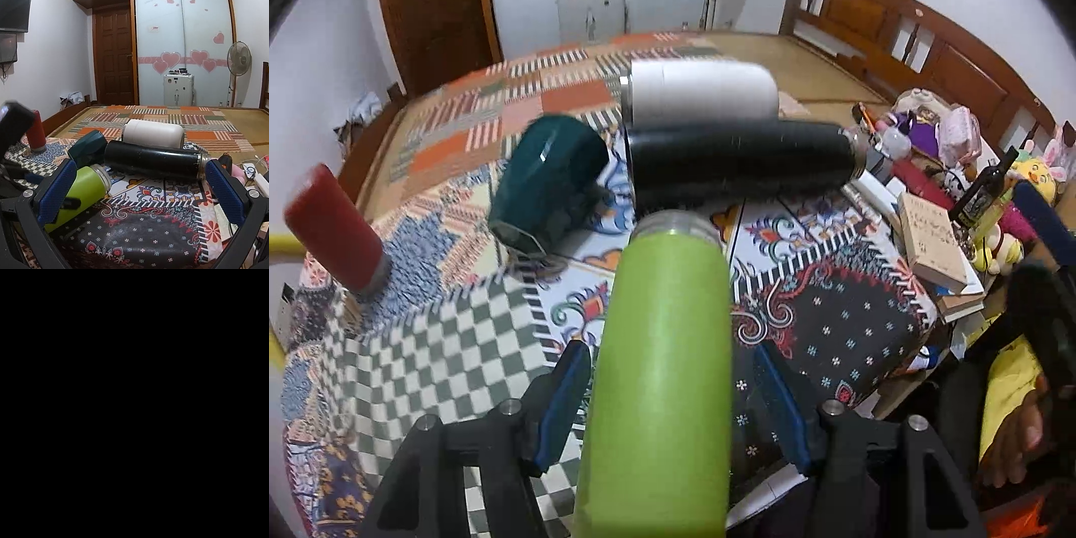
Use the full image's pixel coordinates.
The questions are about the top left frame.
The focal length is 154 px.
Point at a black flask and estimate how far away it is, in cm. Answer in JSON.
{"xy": [154, 161], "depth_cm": 27.1}
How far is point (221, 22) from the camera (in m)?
1.717
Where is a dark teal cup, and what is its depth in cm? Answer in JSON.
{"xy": [88, 149], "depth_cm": 32.0}
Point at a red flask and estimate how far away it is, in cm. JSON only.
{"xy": [36, 132], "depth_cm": 37.2}
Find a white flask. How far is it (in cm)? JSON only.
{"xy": [153, 134], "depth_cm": 33.2}
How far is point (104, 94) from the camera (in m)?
3.016
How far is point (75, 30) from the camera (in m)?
2.159
